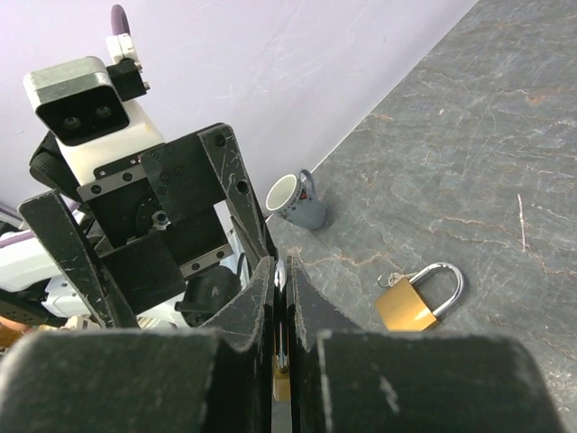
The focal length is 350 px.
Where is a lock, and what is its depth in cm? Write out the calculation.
Position in the image: (403, 311)
Edge pixels: (381, 318), (464, 280)
Apparent size = √((464 − 381)² + (318 − 280)²) = 91 px
Real size ≈ 9.8 cm
Distance = focal length × real size ÷ apparent size = 350 × 9.8 ÷ 91 = 37.7 cm
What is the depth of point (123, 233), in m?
0.237
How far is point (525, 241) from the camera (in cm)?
34.7
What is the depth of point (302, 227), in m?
0.597
